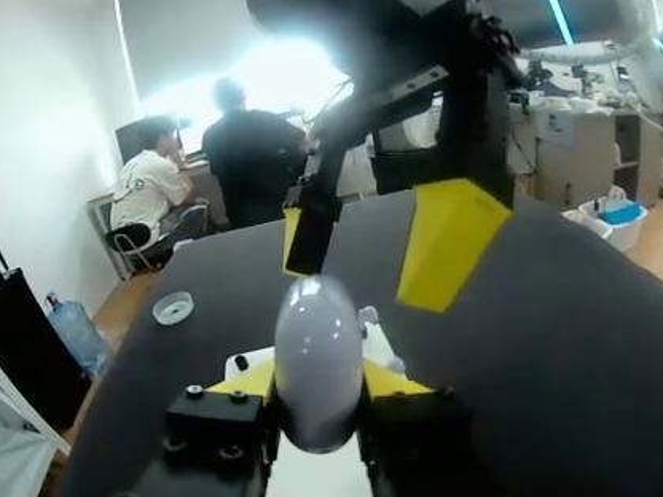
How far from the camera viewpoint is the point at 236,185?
170.7 cm

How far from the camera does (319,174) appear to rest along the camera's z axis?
0.589 ft

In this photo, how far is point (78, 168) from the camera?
1.87 metres

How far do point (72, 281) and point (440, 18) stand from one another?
94.51 inches

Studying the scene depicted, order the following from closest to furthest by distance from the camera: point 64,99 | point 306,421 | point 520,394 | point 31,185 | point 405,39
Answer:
1. point 306,421
2. point 405,39
3. point 520,394
4. point 31,185
5. point 64,99

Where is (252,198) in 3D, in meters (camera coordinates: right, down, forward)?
(-0.419, -0.266, 1.739)

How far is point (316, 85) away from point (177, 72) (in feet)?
3.73

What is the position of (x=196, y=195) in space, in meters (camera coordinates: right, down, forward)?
(-0.857, -0.337, 1.998)

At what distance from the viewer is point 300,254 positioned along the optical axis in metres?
0.18

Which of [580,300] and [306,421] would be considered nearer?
[306,421]

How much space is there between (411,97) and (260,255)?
44.9cm

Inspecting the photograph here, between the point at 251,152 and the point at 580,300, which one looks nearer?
the point at 580,300

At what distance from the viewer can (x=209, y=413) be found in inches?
2.60

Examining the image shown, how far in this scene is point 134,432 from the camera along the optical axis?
24.5cm

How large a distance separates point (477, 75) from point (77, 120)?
2.76 meters

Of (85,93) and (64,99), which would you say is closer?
(64,99)

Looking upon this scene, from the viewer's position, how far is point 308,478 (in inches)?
7.55

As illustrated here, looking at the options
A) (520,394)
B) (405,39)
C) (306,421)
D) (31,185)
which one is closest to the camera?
(306,421)

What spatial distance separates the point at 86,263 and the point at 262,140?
5.002 ft

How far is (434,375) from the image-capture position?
26.0cm

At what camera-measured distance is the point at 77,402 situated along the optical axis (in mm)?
1153

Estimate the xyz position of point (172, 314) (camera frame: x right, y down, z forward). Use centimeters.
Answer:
(-22.0, 9.4, 42.5)

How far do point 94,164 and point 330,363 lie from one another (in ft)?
9.07
